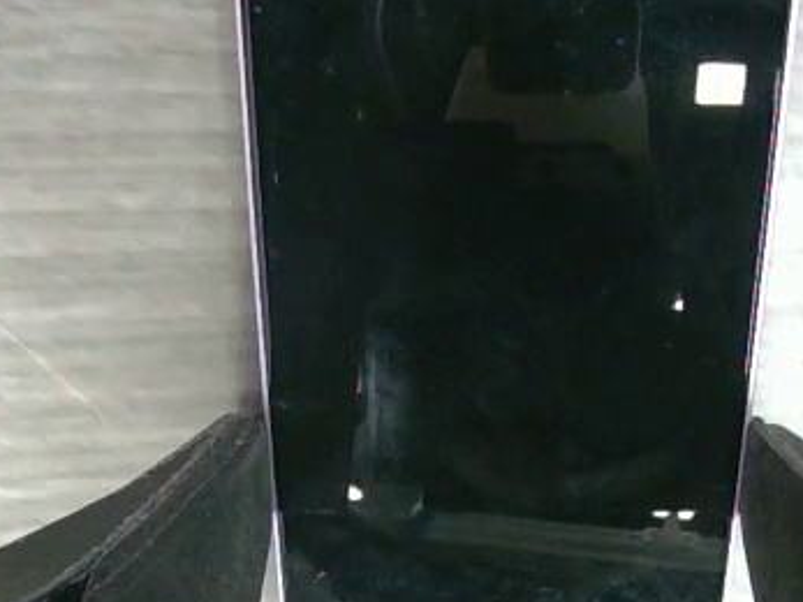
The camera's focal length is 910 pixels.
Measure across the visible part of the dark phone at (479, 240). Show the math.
Real size ≈ 7.4 cm
Opposite edges: (264, 240), (760, 240)
Apparent size = 760 − 264 = 496 px
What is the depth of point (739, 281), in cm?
13.8
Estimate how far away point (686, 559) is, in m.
0.152
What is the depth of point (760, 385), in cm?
16.5
